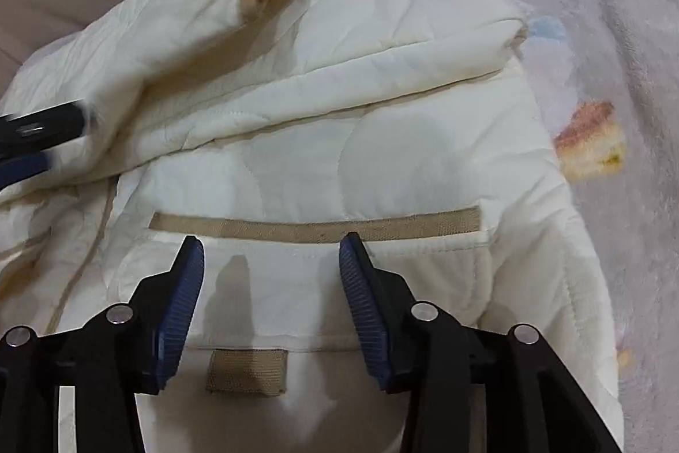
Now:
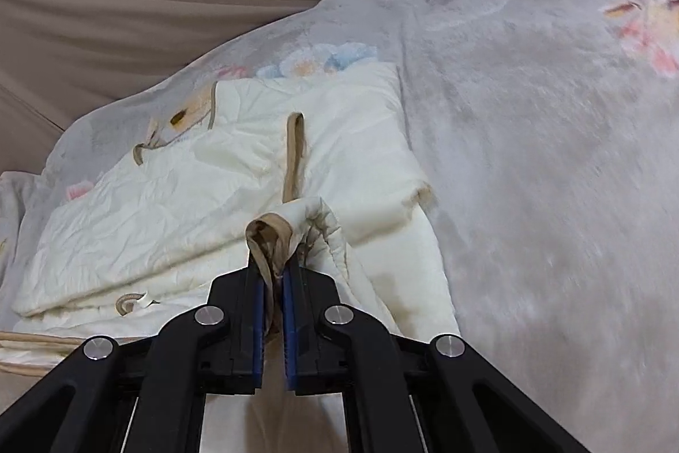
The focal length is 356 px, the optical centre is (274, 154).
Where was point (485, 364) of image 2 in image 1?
on the gripper
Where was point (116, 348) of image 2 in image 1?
on the gripper
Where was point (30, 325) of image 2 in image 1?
out of view
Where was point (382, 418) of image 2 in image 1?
on the gripper
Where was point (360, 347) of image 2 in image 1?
on the gripper
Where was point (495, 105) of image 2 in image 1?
out of view
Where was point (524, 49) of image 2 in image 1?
out of view
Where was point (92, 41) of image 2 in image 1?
out of view
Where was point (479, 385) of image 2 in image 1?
on the gripper
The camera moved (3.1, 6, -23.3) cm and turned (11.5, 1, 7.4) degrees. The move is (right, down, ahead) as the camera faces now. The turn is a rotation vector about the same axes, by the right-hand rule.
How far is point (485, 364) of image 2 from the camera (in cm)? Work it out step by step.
Match in image 1: it moves with the camera, so can't triangulate
Depth by eye ≈ 5.6 cm
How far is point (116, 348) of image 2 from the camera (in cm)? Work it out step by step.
Match in image 1: it moves with the camera, so can't triangulate
Depth by eye ≈ 6.5 cm
